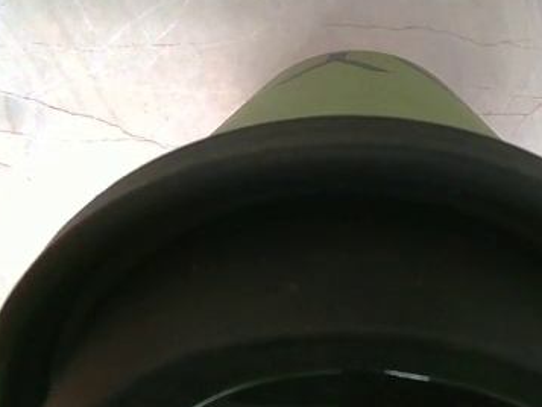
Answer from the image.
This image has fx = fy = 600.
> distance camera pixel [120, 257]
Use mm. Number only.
65
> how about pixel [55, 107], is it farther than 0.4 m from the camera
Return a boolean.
false
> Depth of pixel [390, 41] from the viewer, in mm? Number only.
153
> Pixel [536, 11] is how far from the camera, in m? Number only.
0.144
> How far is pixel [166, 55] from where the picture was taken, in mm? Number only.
163
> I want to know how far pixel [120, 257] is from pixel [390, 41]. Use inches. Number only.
4.4
